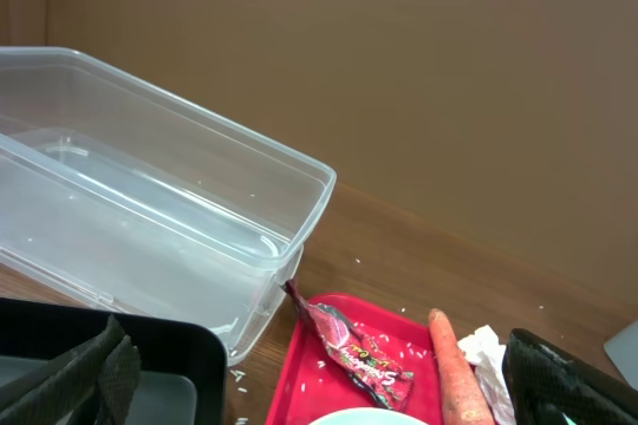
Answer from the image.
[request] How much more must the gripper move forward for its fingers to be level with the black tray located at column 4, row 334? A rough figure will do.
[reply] 0.09 meters
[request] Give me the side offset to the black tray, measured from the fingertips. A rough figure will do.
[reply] left by 0.18 meters
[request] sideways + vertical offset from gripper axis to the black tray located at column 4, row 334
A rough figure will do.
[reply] left by 0.18 meters and down by 0.09 meters
